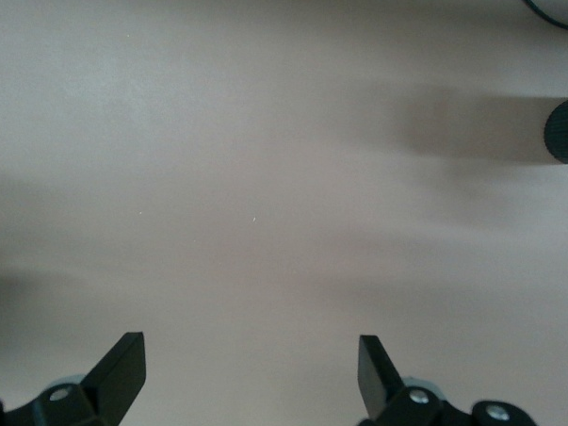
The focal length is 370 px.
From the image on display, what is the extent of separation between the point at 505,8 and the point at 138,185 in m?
0.588

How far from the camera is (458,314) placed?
581 millimetres

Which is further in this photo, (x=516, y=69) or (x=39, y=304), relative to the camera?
(x=39, y=304)

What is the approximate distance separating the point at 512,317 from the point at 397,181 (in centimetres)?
29.1

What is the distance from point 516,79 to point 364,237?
1.040 feet

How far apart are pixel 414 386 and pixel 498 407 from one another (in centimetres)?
2.2

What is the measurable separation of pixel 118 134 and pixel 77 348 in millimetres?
354

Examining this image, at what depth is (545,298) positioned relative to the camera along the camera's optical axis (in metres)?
0.578

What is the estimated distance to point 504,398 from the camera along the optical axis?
1.979 ft

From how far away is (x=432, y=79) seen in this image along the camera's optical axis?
1.728 ft

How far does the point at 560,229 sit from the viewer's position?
56.1cm

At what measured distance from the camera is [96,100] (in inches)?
20.82

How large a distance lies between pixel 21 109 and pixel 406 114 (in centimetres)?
56.9

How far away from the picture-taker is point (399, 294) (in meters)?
0.576

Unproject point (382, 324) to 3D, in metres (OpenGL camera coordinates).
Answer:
(0.158, -0.178, -0.583)

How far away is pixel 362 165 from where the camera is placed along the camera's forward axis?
0.545 meters

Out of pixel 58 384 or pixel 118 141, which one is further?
pixel 118 141

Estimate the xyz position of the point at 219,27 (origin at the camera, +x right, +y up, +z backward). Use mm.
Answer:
(-91, 264, -515)

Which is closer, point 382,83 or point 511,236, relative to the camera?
point 382,83

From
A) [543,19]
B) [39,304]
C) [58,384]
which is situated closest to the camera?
[58,384]

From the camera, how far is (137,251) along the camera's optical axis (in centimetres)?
56.4

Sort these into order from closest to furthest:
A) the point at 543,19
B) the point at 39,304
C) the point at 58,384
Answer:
1. the point at 58,384
2. the point at 543,19
3. the point at 39,304

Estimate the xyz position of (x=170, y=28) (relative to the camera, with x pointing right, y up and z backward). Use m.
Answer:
(-0.163, 0.263, -0.515)
